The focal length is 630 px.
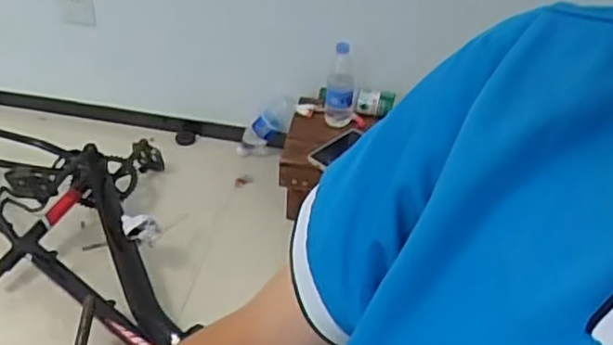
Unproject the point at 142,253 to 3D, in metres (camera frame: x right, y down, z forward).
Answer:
(-0.337, 0.167, 1.305)

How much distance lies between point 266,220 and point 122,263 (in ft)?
1.148

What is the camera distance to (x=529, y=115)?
0.257m

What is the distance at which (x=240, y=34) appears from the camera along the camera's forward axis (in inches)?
56.69

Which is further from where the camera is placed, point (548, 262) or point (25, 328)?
point (25, 328)

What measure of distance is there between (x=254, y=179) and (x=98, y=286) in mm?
480

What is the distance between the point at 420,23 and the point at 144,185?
0.808 metres

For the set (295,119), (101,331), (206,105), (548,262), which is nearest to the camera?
(548,262)

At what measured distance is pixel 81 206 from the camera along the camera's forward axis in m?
1.450

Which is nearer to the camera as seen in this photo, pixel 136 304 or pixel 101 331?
pixel 101 331

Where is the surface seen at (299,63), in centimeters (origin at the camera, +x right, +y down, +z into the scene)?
(-1.8, -28.1, 163.6)

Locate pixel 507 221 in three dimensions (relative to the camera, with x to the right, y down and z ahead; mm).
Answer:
(81, 20, 256)

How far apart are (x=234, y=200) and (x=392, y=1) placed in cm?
62.9

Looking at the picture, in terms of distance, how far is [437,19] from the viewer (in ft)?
5.270

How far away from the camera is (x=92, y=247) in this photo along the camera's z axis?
1.452 meters

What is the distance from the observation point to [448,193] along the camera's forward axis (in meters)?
0.271

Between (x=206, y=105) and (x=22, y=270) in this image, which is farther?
(x=206, y=105)

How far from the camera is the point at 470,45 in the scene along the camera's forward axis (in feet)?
0.986

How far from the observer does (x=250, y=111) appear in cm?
174.3

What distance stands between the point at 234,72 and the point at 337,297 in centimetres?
132.1

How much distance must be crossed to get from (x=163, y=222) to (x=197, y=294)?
0.192 meters

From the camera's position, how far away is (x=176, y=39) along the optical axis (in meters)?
1.564

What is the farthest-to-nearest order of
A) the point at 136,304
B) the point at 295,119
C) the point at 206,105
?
the point at 206,105, the point at 295,119, the point at 136,304
